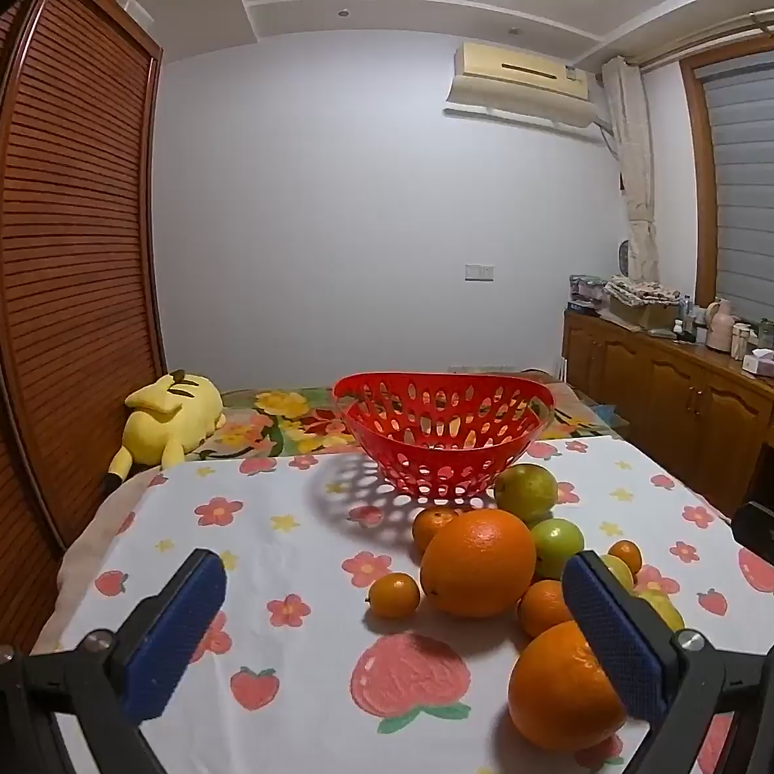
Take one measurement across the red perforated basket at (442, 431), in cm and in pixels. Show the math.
Physical span: about 17.4 cm
Edges: (351, 434), (535, 439)
Apparent span = sqrt((535 - 351)^2 + (439 - 434)^2) = 184 px
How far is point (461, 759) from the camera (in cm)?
17.7
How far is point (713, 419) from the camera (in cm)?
121.3
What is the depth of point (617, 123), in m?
1.525
